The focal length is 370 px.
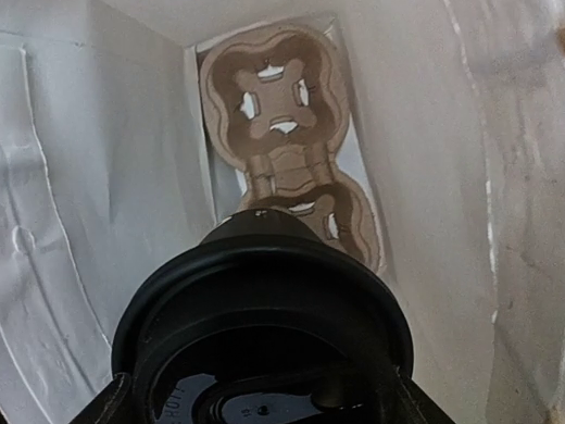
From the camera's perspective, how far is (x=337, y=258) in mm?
88

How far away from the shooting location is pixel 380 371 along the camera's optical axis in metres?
0.078

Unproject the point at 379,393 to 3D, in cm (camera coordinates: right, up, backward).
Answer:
(2.3, -4.2, -7.8)

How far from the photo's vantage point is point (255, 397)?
80 mm

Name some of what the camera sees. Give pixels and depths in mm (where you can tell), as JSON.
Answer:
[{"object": "pulp cup carrier", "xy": [275, 108]}, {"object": "lidded coffee cup", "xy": [264, 352], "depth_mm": 78}]

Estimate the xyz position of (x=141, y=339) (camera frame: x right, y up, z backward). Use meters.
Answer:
(-0.035, -0.033, -0.086)

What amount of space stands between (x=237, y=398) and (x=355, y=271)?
0.137 ft

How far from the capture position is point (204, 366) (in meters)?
0.078

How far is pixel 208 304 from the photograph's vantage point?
7.8 cm

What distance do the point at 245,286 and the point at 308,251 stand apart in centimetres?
1.7

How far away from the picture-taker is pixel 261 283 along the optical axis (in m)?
0.082

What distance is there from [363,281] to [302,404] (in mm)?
34

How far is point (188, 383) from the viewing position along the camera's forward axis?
0.255ft

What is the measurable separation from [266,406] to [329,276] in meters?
0.035

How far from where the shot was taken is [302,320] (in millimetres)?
75
